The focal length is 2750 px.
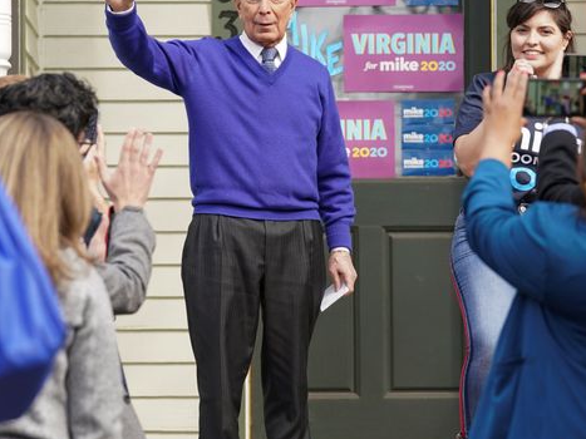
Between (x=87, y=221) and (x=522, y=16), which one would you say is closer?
(x=87, y=221)

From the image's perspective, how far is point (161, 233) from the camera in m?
12.2

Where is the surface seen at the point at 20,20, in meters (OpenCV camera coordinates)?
(-1.12, -0.82, 11.32)

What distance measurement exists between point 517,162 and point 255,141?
39.5 inches

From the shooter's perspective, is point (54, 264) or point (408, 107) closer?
point (54, 264)

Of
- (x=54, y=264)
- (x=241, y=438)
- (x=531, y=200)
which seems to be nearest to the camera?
(x=54, y=264)

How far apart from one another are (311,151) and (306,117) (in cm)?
12

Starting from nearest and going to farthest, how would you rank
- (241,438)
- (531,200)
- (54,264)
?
(54,264) < (531,200) < (241,438)

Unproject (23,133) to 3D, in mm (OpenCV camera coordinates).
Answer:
(-551, -176, 5621)

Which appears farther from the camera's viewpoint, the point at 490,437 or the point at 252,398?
the point at 252,398

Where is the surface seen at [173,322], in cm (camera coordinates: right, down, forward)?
(-53, 46, 1220)

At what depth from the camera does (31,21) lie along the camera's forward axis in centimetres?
1196

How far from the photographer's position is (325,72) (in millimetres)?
10231

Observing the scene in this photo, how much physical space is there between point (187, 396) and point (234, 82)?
2.67 meters

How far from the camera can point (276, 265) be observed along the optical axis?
972 cm

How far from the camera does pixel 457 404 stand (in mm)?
12312

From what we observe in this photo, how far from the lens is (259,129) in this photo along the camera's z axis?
9.77 m

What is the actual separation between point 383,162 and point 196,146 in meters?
2.68

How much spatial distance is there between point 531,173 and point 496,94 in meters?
3.16

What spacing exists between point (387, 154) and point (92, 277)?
6.69m

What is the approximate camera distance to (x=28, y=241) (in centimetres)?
439

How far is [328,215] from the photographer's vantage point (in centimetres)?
1016

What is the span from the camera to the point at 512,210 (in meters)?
6.09
